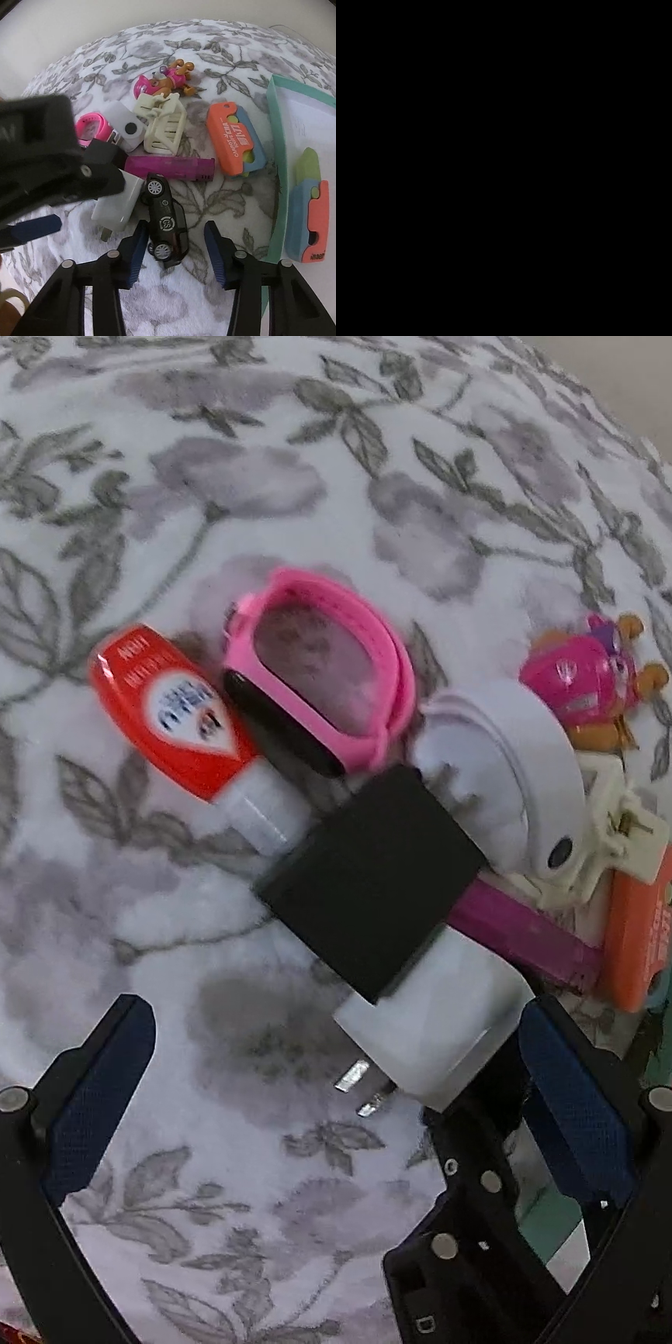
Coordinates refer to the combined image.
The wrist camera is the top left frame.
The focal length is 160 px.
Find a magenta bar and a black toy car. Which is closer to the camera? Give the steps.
Magenta bar: at (172, 168), depth ≈ 13.2 cm
Black toy car: at (167, 220), depth ≈ 10.3 cm
Comparison: 10.3 < 13.2
Closer to the camera: black toy car
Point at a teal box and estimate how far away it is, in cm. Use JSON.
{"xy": [278, 155], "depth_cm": 11.2}
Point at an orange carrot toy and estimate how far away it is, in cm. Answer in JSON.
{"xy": [234, 139], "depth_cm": 11.6}
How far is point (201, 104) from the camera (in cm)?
15.5
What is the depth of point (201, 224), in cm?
12.4
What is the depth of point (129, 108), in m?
0.172
